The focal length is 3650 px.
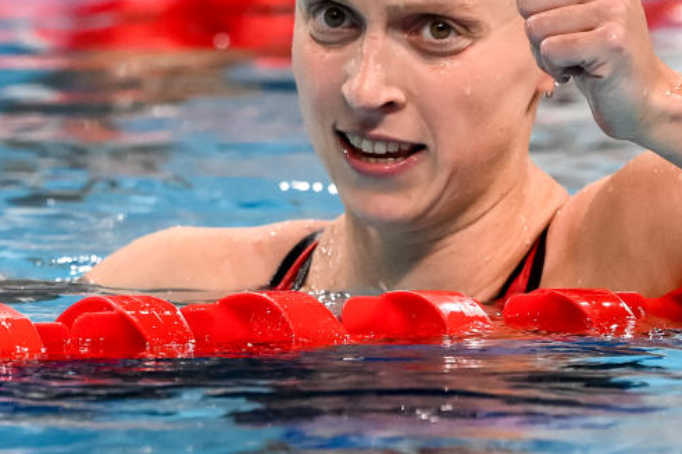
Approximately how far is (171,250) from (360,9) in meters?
1.63

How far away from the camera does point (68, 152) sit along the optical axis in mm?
11633

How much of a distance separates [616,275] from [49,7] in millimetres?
13003

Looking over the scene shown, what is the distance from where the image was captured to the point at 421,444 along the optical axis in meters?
4.92

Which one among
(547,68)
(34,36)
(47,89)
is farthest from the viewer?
(34,36)

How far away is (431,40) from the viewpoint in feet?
19.8

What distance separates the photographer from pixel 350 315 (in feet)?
20.7

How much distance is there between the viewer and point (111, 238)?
958cm

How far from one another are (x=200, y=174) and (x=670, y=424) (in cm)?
597

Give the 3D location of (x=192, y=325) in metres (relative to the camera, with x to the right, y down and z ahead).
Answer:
(-0.26, 0.17, 6.30)

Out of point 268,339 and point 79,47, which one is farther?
point 79,47

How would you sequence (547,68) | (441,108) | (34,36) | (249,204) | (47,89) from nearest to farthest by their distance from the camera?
(547,68) → (441,108) → (249,204) → (47,89) → (34,36)

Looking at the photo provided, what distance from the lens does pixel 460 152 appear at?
6.17 m

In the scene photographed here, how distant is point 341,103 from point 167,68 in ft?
29.6

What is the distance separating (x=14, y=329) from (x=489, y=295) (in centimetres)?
101

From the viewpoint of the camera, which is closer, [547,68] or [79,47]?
[547,68]

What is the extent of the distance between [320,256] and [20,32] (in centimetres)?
1030

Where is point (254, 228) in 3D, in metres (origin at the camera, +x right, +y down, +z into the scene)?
(-0.18, 0.00, 7.72)

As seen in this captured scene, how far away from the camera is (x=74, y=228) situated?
31.9 feet

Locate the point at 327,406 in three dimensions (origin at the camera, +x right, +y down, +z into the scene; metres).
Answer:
(-0.02, 0.26, 5.33)

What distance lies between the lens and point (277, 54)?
15.7 m

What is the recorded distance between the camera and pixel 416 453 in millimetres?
4850

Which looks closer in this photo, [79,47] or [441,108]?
[441,108]
